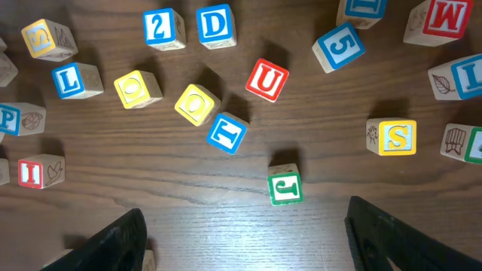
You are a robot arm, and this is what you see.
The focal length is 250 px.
grip width for the red-faced cube @ (268,77)	29 millimeters
distance between the red-faced cube @ (268,77) and the green-faced cube @ (283,174)	89 millimeters
